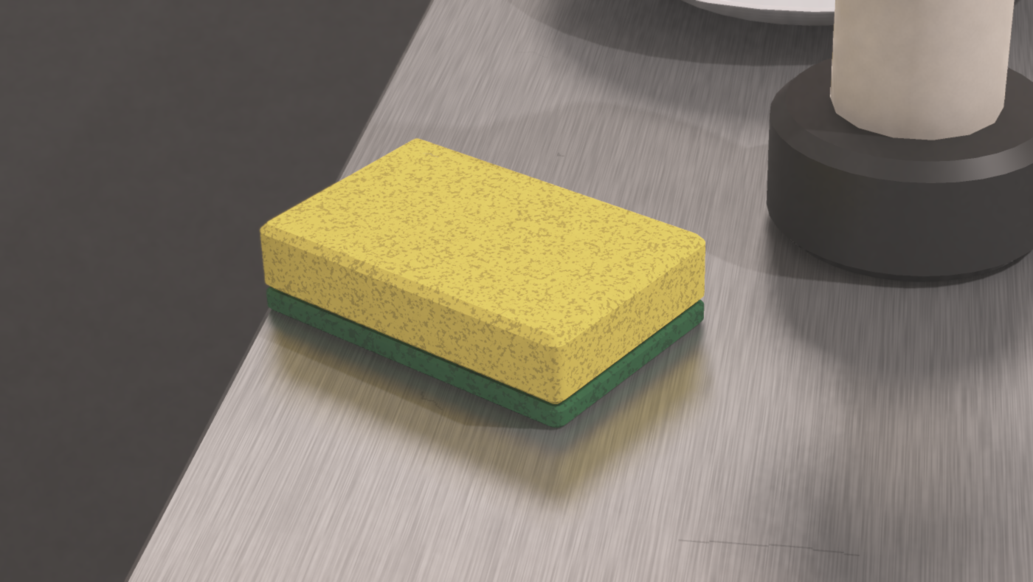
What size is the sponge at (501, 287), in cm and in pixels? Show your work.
Physical size ≈ 10.3 cm
Edge pixels: (283, 213), (668, 345)
Size in pixels = sqrt((668 - 283)^2 + (345 - 213)^2) = 407 px
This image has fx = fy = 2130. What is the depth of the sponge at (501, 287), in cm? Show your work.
Depth = focal length * physical size / size in pixels = 2130 * 10.3 / 407 = 53.9 cm
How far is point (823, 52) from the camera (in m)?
0.677
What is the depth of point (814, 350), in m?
0.526
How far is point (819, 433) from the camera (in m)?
0.495
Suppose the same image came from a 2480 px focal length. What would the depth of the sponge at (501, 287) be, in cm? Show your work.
Depth = focal length * physical size / size in pixels = 2480 * 10.3 / 407 = 62.8 cm
